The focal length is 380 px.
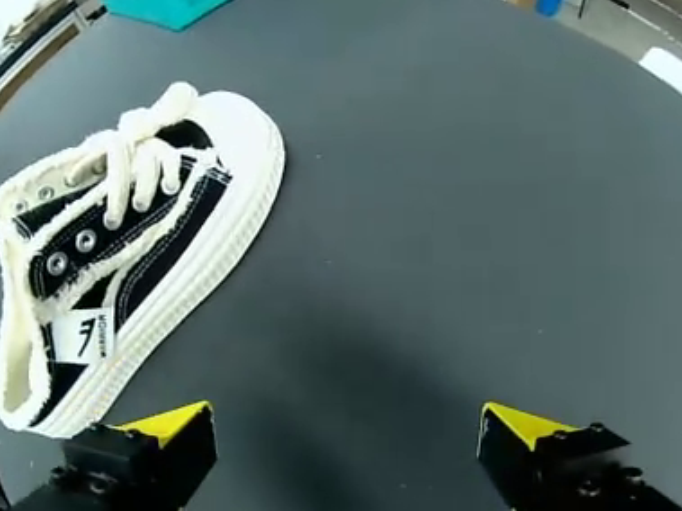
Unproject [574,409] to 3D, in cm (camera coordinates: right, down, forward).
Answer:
(12.3, 8.0, 15.9)

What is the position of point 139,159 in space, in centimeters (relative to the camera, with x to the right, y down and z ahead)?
(-9.9, -4.8, 16.3)

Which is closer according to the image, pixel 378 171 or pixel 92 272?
pixel 92 272

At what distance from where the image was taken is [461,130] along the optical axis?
0.249 m

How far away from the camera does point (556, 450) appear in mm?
62

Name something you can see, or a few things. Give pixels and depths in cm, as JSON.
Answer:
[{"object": "shoe", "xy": [130, 249], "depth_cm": 17.0}]

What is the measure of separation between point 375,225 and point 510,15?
313 mm

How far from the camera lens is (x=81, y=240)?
14.7cm

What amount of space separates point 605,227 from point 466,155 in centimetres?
10.6

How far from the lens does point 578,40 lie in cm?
29.7

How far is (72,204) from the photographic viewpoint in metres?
0.139

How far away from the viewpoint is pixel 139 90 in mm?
338

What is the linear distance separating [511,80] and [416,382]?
0.254m

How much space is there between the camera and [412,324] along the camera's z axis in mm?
193

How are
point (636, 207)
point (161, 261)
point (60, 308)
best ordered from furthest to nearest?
point (636, 207) → point (161, 261) → point (60, 308)

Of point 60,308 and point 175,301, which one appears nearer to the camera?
point 60,308

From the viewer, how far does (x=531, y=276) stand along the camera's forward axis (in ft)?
0.641

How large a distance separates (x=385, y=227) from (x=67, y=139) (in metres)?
0.367
